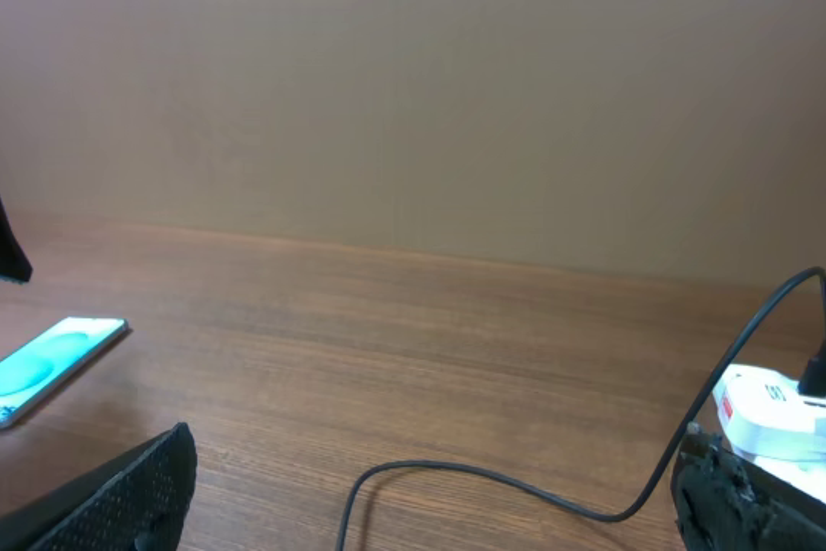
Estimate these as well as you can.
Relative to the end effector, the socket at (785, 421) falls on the right.
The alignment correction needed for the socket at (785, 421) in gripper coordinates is 20.8 cm right and 13.1 cm down.
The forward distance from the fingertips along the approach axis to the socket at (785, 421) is 16.0 cm.
